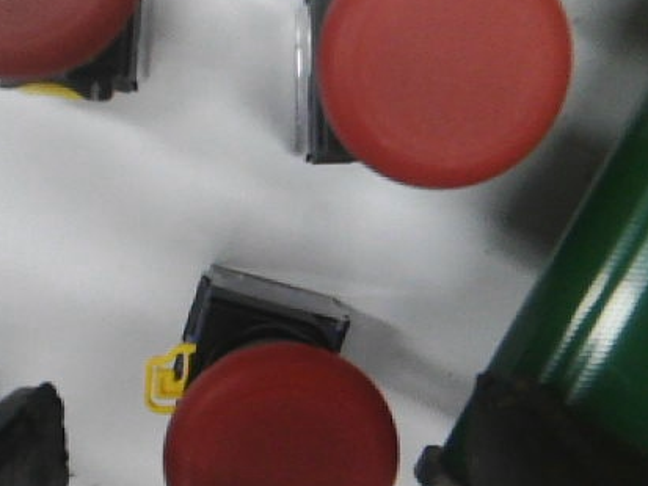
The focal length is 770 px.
Operator: The point at (371,471) is how far from the camera? Use a full sentence.
Robot: The distance from the camera to the point at (371,471) is 125 mm.
Operator: At what distance from the camera does the point at (204,220) appear? Use a full sentence.
Robot: The range from the camera to the point at (204,220) is 190 mm.
Operator: Using depth, how far is the point at (371,471) from the point at (160,409)? Use a full sentence.
Robot: The actual distance between the point at (371,471) and the point at (160,409) is close to 54 mm.
Operator: Camera distance of the point at (57,456)? Answer in a sentence.
Robot: The camera's distance to the point at (57,456) comes out to 118 mm.
Operator: distance camera the point at (634,398)
Tell me briefly.
Robot: The point at (634,398) is at a depth of 136 mm.
Operator: Measure the straight-line distance from the point at (634,398) to the point at (57,456). Use a full sentence.
Robot: The actual distance between the point at (634,398) and the point at (57,456) is close to 96 mm.
